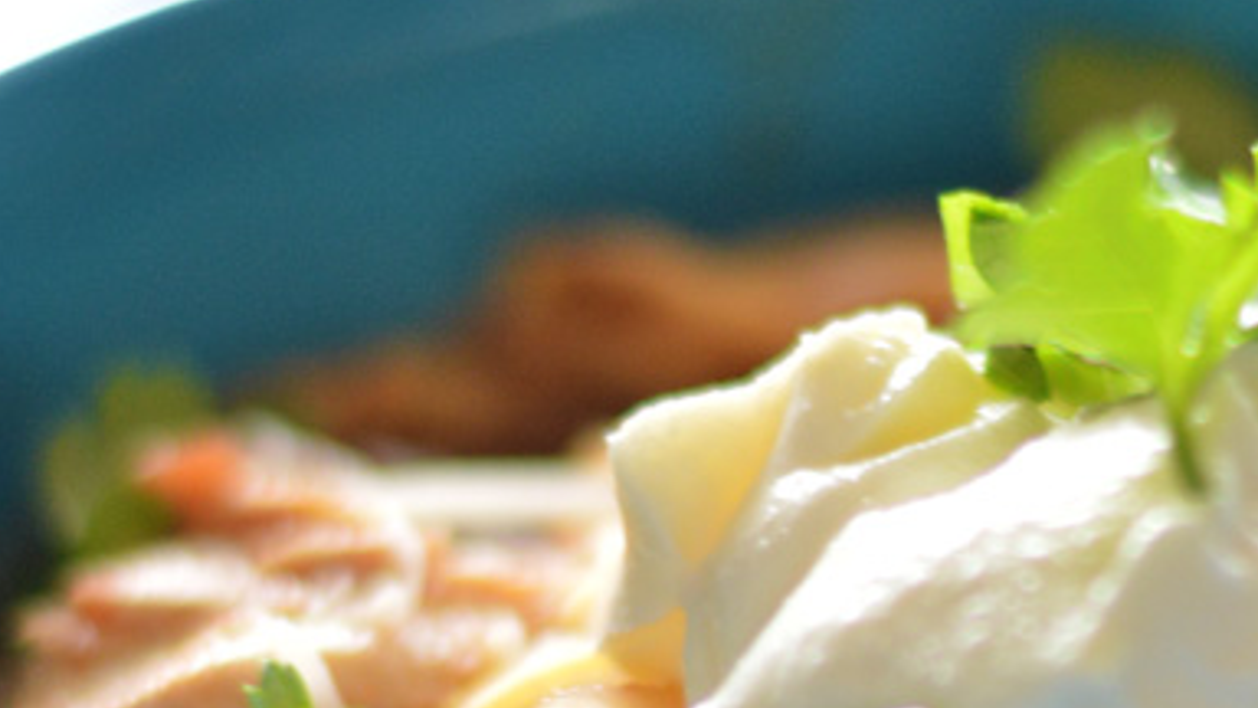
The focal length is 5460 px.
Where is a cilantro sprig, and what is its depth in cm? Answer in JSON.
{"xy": [1171, 276], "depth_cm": 28.8}
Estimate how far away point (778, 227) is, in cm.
40.1
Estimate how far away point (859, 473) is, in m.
0.296
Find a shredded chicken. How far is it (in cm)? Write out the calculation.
Position in the image: (614, 329)
Edge pixels: (303, 411), (945, 247)
Span in the image = √((945 − 303)² + (411 − 247)²) = 663 px
Real span ≈ 4.7 cm
Distance = focal length × real span / span in the image = 5460 × 4.7 / 663 = 38.7 cm
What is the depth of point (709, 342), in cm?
38.3
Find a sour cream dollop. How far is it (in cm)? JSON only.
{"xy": [1171, 617], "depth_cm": 28.1}
